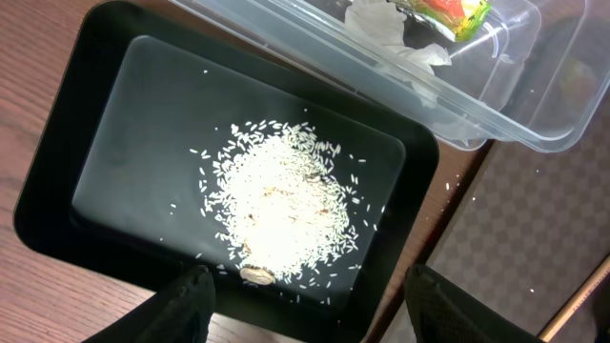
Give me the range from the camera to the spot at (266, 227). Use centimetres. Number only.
26.4

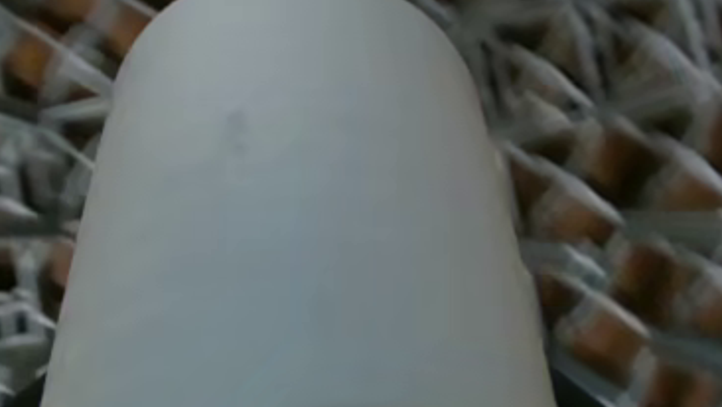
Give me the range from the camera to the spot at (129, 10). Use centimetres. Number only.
29.6

